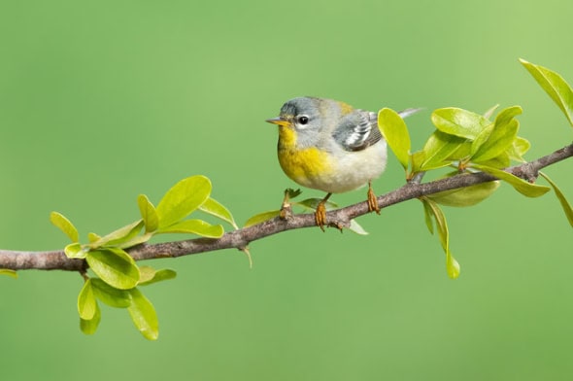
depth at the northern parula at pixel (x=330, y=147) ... 59.0 cm.
